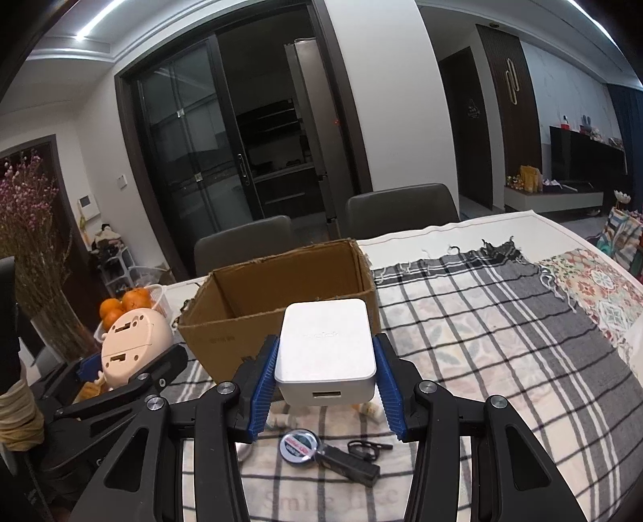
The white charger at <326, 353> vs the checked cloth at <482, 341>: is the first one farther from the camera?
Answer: no
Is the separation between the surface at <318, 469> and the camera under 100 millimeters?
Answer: no
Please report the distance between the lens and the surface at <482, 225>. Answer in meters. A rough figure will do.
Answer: 0.63 meters
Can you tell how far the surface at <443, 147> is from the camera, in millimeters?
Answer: 1277 millimeters
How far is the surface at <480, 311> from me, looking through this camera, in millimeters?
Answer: 361 millimeters
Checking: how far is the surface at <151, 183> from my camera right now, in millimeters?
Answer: 1396 millimeters
